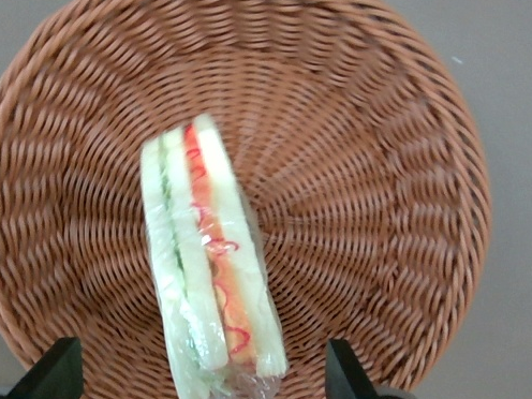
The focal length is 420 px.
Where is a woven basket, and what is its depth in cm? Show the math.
Pixel: (374, 163)
Edge pixels: (4, 338), (446, 71)
Size in pixels = sqrt((446 - 4)**2 + (338 - 71)**2) = 516 px
True size ~ 29.1 cm
Distance from the camera = focal length * true size / size in pixels = 420 * 29.1 / 516 = 23.7 cm
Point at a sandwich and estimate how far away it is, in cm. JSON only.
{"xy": [209, 271], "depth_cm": 19.3}
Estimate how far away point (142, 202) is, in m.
0.278
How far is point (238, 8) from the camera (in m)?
0.226
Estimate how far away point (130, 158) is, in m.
0.274
